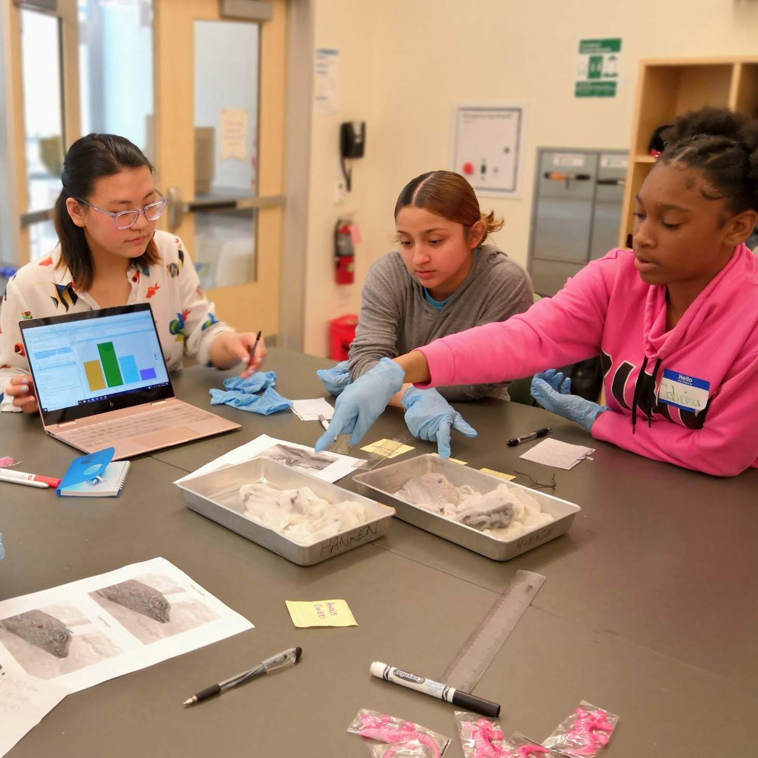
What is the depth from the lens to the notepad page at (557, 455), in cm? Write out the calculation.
Edges: (520, 457), (594, 450)
Physical span parallel to the image plane ≈ 14.9 cm
Apparent span = √((594 − 520)² + (457 − 450)²) = 74 px
Focal length ≈ 820 px
Depth = focal length × physical span ÷ apparent span = 820 × 14.9 ÷ 74 = 165.1 cm
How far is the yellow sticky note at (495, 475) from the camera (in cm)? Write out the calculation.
Edges: (479, 469), (515, 478)
Physical span parallel to the image plane ≈ 6.8 cm
Apparent span = √((515 − 479)² + (478 − 469)²) = 37 px
Depth = focal length × physical span ÷ apparent span = 820 × 6.8 ÷ 37 = 150.7 cm
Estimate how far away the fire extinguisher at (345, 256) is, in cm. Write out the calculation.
Edges: (343, 218), (345, 285)
Physical span parallel to the image plane ≈ 35.9 cm
Apparent span = √((345 − 343)² + (285 − 218)²) = 67 px
Depth = focal length × physical span ÷ apparent span = 820 × 35.9 ÷ 67 = 439.4 cm
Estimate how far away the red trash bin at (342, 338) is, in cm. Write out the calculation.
Edges: (344, 314), (336, 361)
Physical span parallel to the image plane ≈ 25.8 cm
Apparent span = √((344 − 336)² + (361 − 314)²) = 48 px
Depth = focal length × physical span ÷ apparent span = 820 × 25.8 ÷ 48 = 440.8 cm
